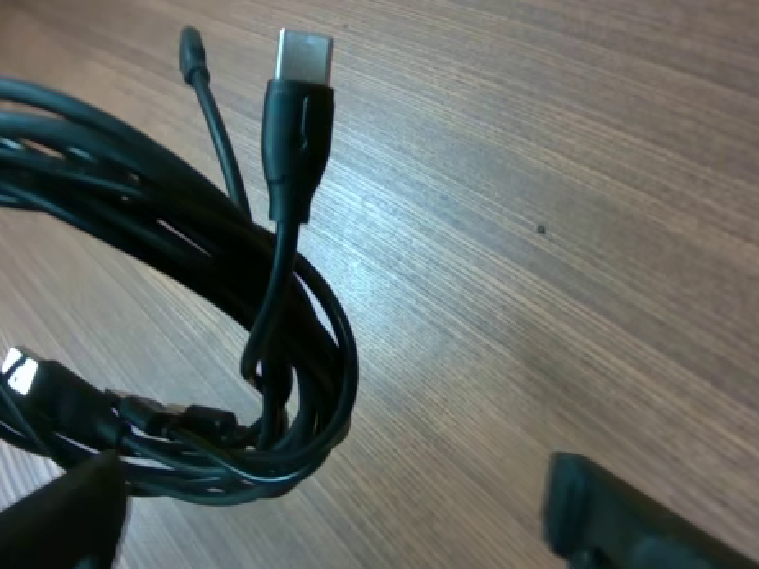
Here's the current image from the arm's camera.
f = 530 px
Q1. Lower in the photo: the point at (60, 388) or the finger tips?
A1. the finger tips

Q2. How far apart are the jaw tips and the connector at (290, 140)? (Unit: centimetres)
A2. roughly 6 centimetres

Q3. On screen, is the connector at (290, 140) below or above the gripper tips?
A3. above

